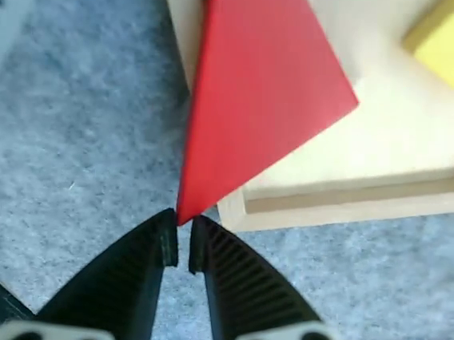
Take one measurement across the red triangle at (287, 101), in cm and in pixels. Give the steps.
Real size ≈ 5.1 cm
Opposite edges: (193, 88), (350, 110)
Apparent size = √((350 - 193)² + (110 - 88)²) = 159 px
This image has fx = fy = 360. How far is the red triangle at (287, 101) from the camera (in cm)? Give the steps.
Distance from the camera = focal length · real size / apparent size = 360 · 5.1 / 159 = 11.5 cm
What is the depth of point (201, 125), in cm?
11.1
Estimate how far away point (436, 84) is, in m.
0.110
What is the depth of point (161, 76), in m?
0.115
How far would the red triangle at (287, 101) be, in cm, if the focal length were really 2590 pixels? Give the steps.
Distance from the camera = focal length · real size / apparent size = 2590 · 5.1 / 159 = 83.1 cm
